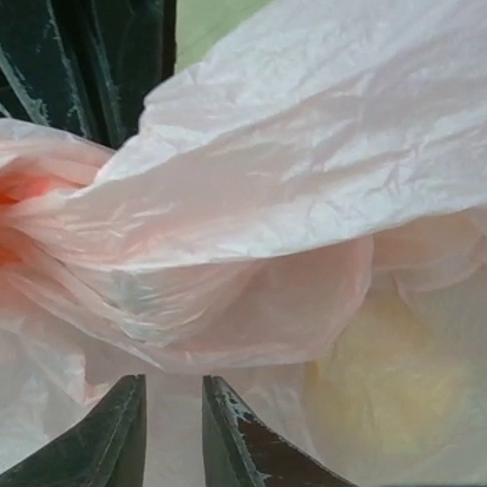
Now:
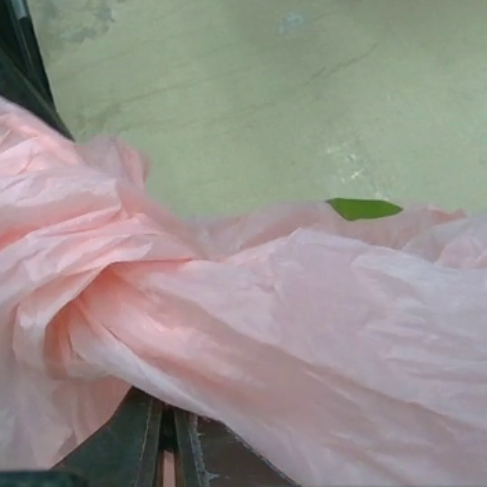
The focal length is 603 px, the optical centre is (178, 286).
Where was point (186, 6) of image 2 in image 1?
out of view
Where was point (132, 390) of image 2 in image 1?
moved
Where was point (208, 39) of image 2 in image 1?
out of view
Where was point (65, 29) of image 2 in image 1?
hidden
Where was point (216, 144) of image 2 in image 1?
hidden
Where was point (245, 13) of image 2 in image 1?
out of view
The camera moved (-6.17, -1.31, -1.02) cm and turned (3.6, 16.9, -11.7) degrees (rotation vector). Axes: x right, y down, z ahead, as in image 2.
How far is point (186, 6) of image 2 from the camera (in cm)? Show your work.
In image 1: out of view, so can't triangulate
Estimated depth ≈ 43.2 cm
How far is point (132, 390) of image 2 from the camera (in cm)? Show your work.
In image 1: it moved, so can't triangulate
Estimated depth ≈ 12.6 cm
